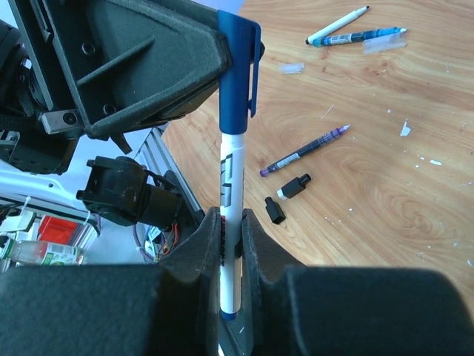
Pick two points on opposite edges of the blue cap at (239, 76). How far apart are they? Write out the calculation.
Physical size ≈ 4.0 cm
Edge pixels: (239, 16), (239, 133)
Apparent size = 133 − 16 = 117 px
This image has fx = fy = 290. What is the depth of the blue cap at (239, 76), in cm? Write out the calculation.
Depth = focal length × physical size / apparent size = 290 × 4.0 / 117 = 9.9 cm
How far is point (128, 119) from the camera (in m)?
0.125
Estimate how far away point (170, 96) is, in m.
0.112
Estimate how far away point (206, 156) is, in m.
0.494
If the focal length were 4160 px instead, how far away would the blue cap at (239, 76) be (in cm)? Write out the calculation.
Depth = focal length × physical size / apparent size = 4160 × 4.0 / 117 = 142.2 cm
